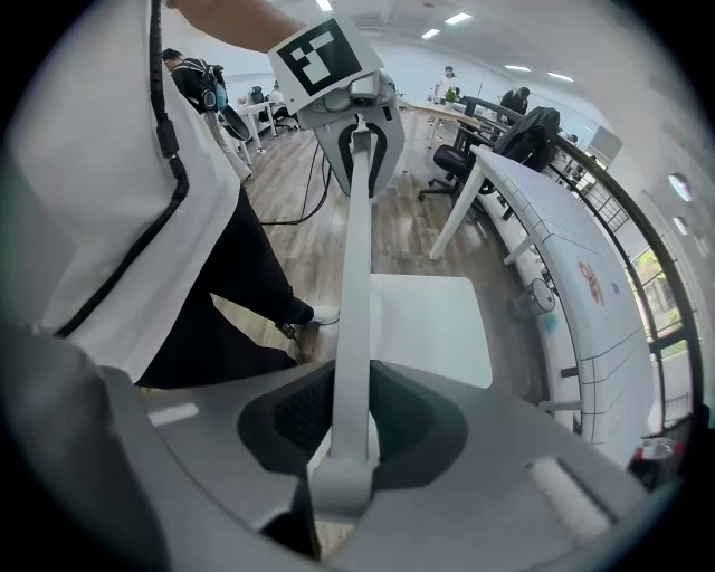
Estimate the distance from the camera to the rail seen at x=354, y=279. It's about 12cm away.
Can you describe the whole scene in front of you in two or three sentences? I see a bright indoor workspace through a round fisheye view, with a grey device carrying a black-and-white square marker near the top centre. A person in a white top and black trousers stands close by on the left, and a long white table runs along the right beside a railing and windows. Further back there are more tables, office chairs and several other people on a wood-look floor.
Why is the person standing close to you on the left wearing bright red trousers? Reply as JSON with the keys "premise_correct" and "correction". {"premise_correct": false, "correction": "The trousers of the person on the left are black, not bright red."}
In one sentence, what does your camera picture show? It shows a fisheye view of a room with tables, chairs and people, with grey gripper-like hardware in the foreground and a patterned marker near the top.
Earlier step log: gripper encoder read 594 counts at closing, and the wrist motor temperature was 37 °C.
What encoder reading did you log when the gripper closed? 594 counts
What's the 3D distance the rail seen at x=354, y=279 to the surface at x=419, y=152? Just about 306cm.
